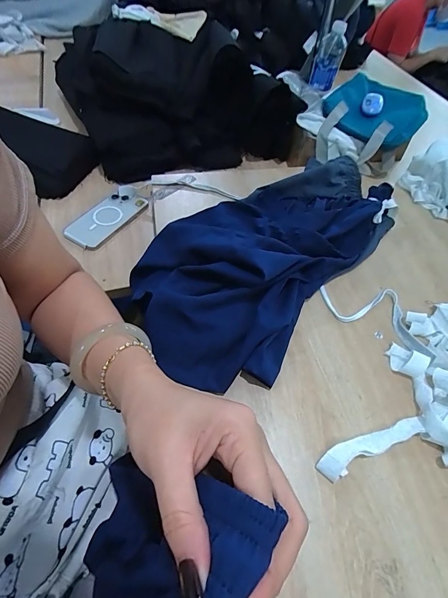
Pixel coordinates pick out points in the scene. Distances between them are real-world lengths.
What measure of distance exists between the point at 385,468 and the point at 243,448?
0.953 feet

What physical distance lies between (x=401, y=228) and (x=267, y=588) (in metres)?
0.608

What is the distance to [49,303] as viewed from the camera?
0.322 m

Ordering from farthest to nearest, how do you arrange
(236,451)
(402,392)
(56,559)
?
1. (402,392)
2. (56,559)
3. (236,451)

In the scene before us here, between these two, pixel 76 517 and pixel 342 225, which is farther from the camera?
pixel 342 225

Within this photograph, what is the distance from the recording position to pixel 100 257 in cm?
56.1

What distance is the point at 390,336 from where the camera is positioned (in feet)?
1.522

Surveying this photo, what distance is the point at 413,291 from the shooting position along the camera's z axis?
512 mm

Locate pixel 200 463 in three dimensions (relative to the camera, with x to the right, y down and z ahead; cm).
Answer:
(-1.2, 8.8, 17.3)

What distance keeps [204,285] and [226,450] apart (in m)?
0.285

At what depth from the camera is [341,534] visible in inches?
12.95

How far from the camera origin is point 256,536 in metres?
0.139

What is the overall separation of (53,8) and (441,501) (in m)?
1.567

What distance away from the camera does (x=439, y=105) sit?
3.325ft

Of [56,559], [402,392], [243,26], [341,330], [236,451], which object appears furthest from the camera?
[243,26]

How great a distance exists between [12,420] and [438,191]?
2.502 ft

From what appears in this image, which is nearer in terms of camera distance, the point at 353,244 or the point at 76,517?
the point at 76,517

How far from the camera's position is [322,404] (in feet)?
1.327

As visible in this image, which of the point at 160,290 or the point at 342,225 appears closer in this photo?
the point at 160,290

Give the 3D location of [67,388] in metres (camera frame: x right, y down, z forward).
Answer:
(-0.184, 0.105, 0.378)

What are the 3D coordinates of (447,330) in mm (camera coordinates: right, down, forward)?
(314, 45, 452)

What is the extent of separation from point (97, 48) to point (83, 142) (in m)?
0.176

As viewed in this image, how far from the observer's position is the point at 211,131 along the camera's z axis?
0.710m
